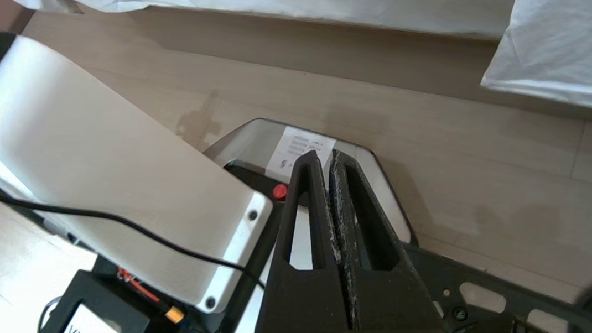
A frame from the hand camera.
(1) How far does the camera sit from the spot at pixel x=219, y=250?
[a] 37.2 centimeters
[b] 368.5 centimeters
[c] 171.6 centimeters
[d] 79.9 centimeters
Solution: [a]
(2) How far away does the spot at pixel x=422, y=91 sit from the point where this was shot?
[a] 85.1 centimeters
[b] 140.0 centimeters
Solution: [a]
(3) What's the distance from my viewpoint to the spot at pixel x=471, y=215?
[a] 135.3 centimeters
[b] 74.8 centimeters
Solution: [b]
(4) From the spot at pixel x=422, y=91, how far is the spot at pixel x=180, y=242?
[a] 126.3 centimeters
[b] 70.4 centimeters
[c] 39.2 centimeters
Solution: [b]
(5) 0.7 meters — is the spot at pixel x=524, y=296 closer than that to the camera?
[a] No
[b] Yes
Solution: [b]
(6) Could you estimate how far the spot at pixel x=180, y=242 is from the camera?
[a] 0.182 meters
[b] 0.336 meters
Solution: [b]
